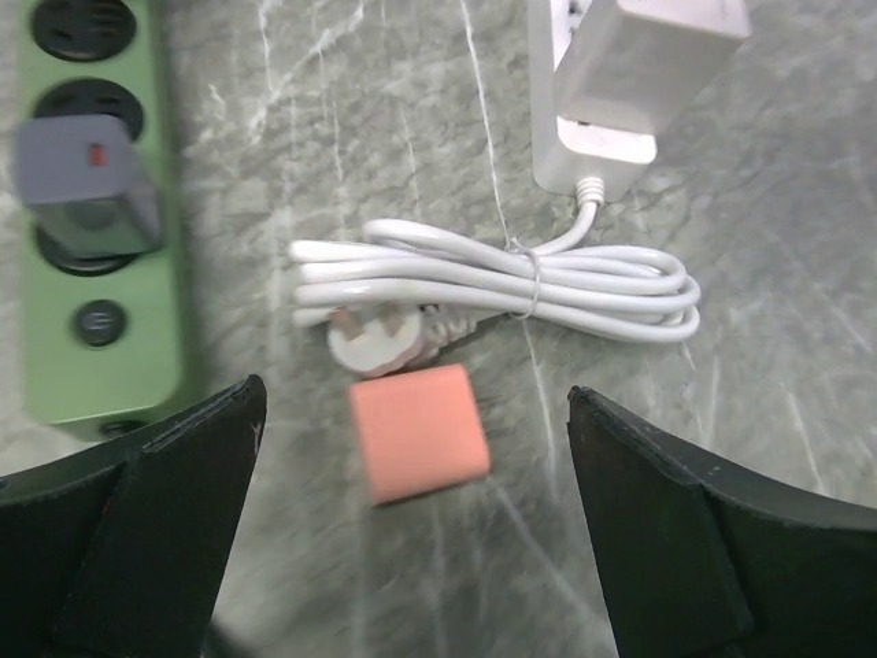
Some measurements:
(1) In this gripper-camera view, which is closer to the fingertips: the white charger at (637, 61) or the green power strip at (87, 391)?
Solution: green power strip
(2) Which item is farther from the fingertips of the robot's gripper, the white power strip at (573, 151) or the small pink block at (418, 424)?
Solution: white power strip
